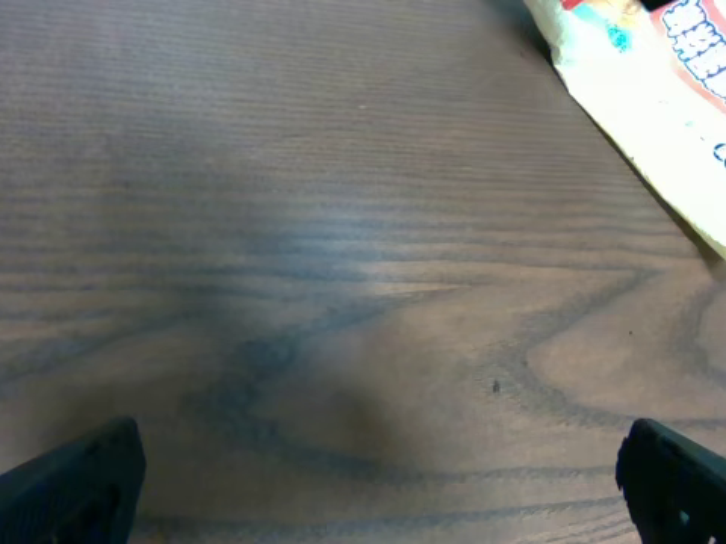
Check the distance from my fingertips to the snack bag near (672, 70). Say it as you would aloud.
eleven inches
